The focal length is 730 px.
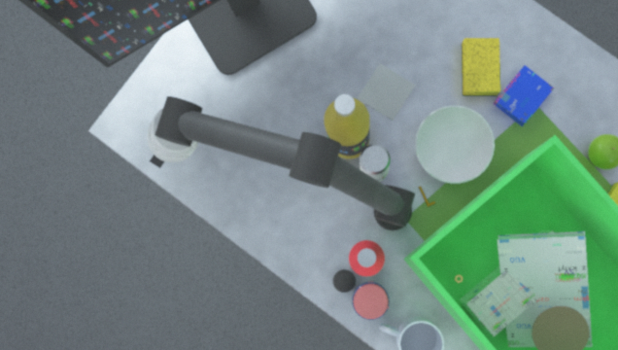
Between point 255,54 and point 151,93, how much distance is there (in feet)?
0.704

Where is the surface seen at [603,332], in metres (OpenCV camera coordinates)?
(0.538, 0.286, 1.305)

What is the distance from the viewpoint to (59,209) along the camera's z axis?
7.224ft

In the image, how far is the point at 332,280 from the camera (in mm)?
1334

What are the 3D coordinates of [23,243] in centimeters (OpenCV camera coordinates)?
(-84.1, 20.3, 219.7)

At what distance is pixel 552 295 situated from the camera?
1.241 meters

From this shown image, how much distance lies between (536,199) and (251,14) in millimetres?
647

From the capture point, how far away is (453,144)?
53.87 inches

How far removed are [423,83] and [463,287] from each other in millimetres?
392

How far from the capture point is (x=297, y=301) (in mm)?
2112

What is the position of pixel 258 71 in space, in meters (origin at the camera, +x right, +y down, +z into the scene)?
(-0.096, -0.199, 1.420)

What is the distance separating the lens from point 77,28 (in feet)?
3.673

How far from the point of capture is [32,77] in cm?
225.9

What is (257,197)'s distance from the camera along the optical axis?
4.560ft

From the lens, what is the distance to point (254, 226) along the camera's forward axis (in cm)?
138.4
